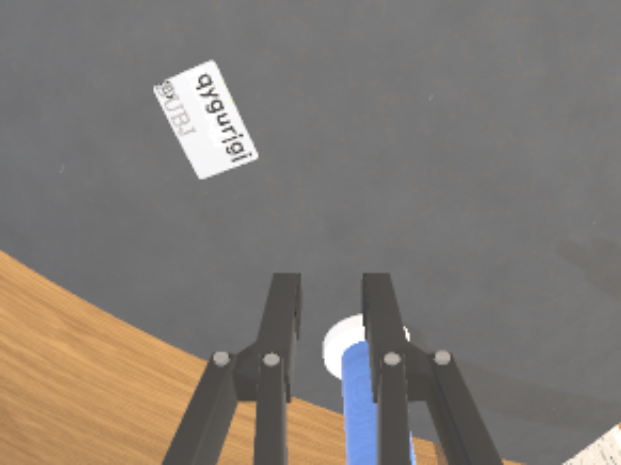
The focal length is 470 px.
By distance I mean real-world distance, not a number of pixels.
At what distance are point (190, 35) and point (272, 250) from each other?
0.20m

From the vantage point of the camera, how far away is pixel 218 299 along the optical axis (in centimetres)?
45.2

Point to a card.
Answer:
(205, 120)

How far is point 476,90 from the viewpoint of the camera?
338 millimetres

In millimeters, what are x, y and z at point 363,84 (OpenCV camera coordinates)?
(39, -109, 337)

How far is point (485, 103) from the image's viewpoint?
344 mm

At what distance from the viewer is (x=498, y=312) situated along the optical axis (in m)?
0.47

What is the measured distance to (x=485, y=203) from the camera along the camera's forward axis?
395 millimetres

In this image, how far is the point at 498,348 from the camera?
501mm

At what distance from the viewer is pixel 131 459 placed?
178.2cm

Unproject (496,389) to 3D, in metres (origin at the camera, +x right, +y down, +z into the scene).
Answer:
(0.229, 0.202, 0.545)

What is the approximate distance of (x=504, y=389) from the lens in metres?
0.55
